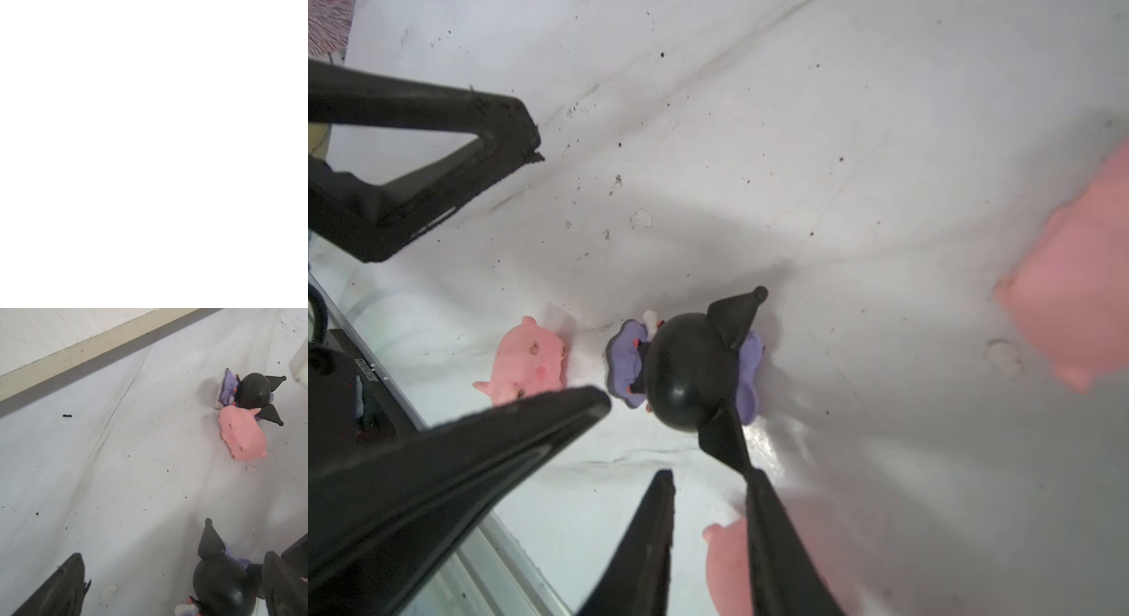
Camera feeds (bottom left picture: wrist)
Let me know whether the pig at (241, 433) exceeds 0.02m in width. Format: JSON -> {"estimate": true}
what is distance of the black-headed purple figurine at (225, 589) to the camera
Answer in meters. No need to be exact. Format: JSON -> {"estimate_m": 0.12}
